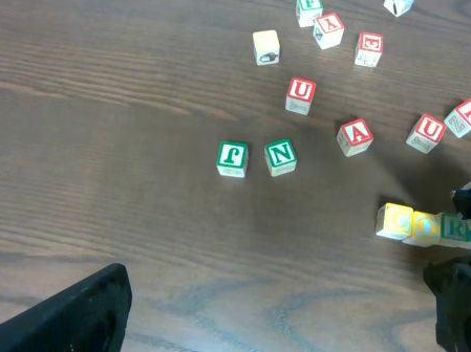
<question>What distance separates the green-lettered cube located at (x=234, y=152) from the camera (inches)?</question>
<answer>From where the picture was taken, the green-lettered cube located at (x=234, y=152) is about 14.8 in away.</answer>
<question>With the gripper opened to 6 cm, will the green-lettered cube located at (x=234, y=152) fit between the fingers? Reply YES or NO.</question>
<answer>YES.</answer>
